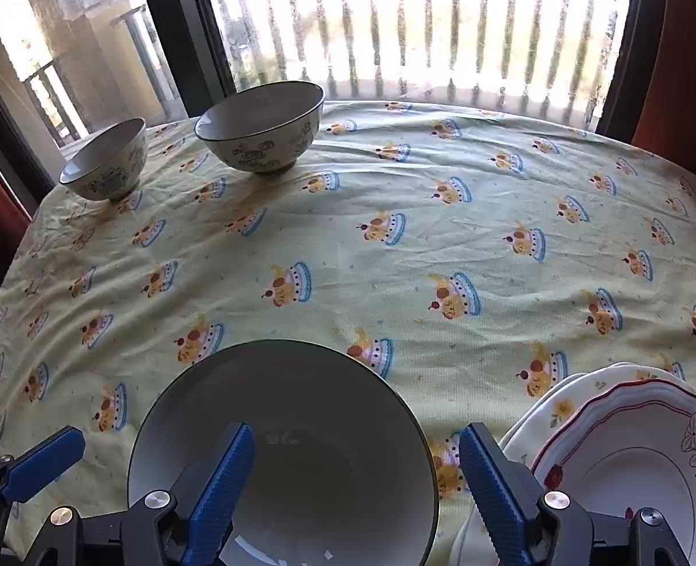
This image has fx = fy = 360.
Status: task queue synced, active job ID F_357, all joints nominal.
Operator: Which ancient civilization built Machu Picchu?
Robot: Machu Picchu was built by the Inca civilization.
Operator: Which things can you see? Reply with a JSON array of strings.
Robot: ["large bowl", "two patterned bowls", "stack of plates", "pale yellow printed cloth", "windows", "railing", "blue and black gripper fingers"]
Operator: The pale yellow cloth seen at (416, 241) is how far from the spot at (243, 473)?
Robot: 214 millimetres.
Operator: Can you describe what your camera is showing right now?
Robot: Several bowls and a stack of patterned plates sit on a pale yellow printed cloth in front of bright windows, with blue-padded gripper fingers along the bottom edge.
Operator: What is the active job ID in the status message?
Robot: The active job ID is F_357.
